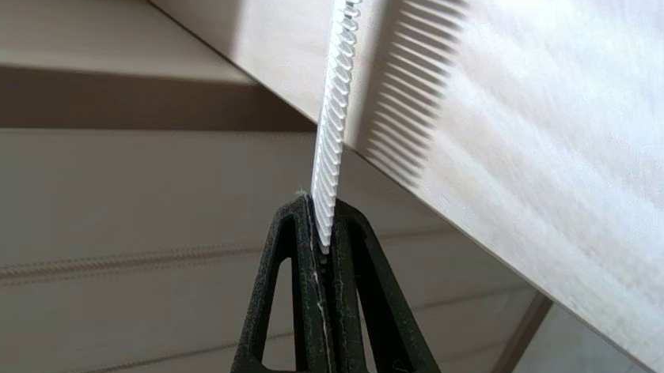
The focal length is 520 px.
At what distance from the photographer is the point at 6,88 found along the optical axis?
132 millimetres

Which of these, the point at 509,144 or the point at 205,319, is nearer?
the point at 509,144

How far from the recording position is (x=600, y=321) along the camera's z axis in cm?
8.8

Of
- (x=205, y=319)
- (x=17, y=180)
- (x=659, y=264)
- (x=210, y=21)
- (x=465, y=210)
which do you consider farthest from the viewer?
(x=205, y=319)

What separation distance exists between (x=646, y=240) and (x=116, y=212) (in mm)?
371

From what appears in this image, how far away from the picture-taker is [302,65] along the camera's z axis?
146mm

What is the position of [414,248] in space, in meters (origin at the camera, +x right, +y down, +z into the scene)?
(0.100, 0.078, 0.647)

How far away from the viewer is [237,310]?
518 millimetres

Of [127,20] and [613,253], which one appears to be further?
[127,20]

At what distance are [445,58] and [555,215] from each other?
37 millimetres

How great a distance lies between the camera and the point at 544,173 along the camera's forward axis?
0.093 meters

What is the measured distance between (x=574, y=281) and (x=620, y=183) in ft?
0.059

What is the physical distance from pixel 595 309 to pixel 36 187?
0.354 meters

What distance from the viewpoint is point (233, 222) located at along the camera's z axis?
454 mm

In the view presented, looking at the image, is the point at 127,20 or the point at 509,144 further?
the point at 127,20

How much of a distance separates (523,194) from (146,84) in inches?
4.45

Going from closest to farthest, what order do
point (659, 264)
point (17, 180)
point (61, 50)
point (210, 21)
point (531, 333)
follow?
point (659, 264) → point (61, 50) → point (210, 21) → point (17, 180) → point (531, 333)

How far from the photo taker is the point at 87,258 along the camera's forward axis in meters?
0.389

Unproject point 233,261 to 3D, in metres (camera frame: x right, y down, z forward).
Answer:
(-0.094, 0.072, 0.479)

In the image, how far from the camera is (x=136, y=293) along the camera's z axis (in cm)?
43.2

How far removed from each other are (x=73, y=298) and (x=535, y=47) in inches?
16.14

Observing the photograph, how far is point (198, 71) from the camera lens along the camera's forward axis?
16.8cm

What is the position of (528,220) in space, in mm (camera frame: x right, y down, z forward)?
(35, 6, 97)
